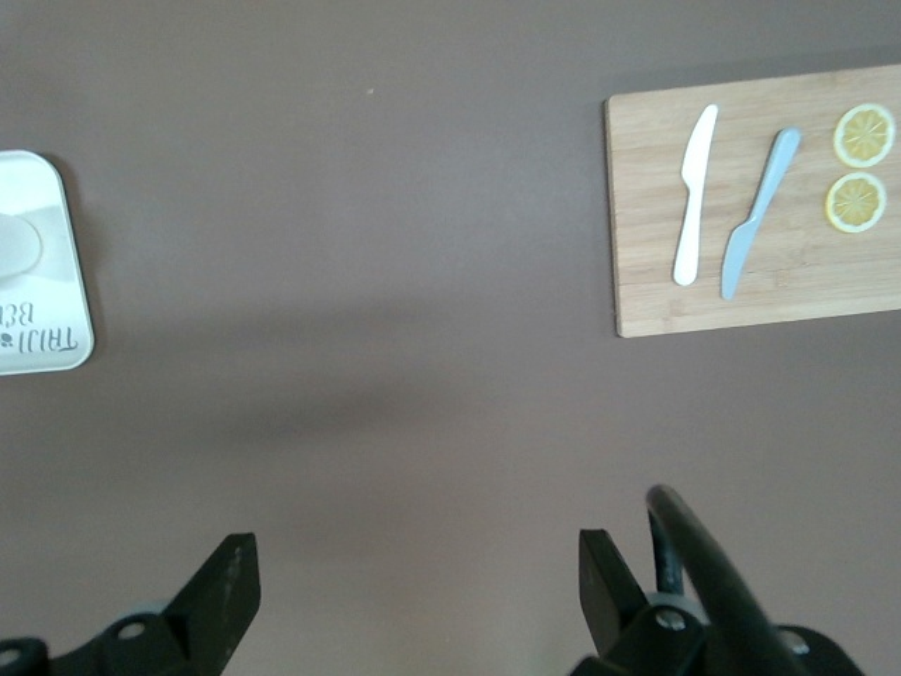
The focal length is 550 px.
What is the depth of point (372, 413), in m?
0.587
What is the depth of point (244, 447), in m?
0.593
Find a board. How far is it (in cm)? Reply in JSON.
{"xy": [808, 271], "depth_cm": 55.2}
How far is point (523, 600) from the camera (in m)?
0.626
